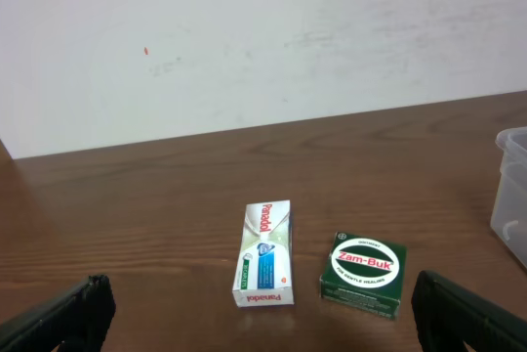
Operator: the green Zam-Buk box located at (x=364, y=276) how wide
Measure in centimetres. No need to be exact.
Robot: 6 centimetres
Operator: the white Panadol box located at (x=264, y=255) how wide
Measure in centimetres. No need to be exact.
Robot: 5 centimetres
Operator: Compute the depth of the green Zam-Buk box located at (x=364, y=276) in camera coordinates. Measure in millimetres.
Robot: 260 millimetres
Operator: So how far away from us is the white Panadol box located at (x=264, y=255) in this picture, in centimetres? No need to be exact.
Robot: 29 centimetres
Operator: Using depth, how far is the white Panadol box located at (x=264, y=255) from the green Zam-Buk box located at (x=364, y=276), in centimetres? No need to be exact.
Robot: 9 centimetres
